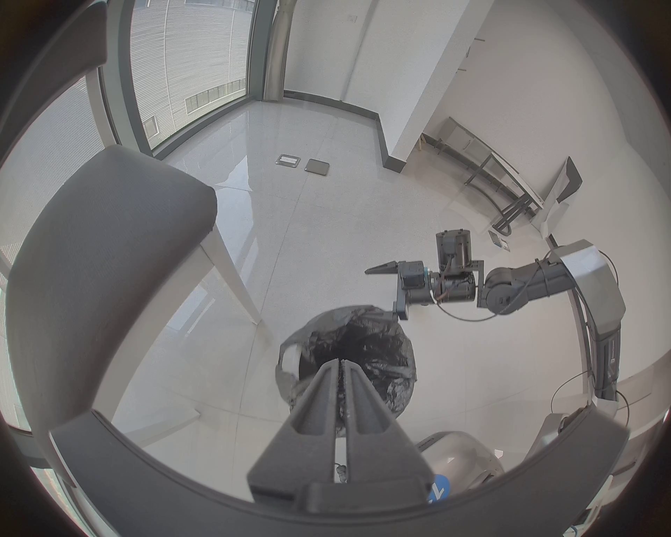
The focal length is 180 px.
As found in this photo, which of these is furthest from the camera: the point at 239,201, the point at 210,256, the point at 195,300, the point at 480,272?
the point at 239,201

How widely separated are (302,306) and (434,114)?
2.506 metres

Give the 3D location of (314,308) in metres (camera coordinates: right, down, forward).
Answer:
(-0.067, 0.123, 0.561)

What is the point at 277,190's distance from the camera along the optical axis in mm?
767

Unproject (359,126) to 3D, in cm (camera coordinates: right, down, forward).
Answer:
(23.2, -138.7, 146.4)

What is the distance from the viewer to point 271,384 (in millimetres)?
425

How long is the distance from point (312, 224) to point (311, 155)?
574 millimetres

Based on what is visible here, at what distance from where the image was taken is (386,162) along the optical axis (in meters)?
1.100

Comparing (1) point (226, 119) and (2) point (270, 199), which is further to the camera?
(1) point (226, 119)

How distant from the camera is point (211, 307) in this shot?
0.474m

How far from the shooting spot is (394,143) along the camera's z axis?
1029mm

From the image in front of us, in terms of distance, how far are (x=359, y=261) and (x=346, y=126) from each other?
58.14 inches

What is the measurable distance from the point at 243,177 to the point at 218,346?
29.36 inches

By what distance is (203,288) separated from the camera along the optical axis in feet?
1.608

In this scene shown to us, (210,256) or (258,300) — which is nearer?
(210,256)

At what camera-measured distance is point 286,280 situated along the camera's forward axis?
58.0 centimetres

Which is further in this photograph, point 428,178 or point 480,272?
point 428,178

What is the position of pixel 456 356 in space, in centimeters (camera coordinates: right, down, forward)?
(48.8, 35.1, 59.8)

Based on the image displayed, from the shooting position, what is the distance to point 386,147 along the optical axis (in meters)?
1.153

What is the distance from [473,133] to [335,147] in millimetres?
1675

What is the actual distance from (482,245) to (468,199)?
593mm

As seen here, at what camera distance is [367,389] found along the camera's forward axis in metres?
0.064

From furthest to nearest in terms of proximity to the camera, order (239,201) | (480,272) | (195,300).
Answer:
(239,201), (195,300), (480,272)
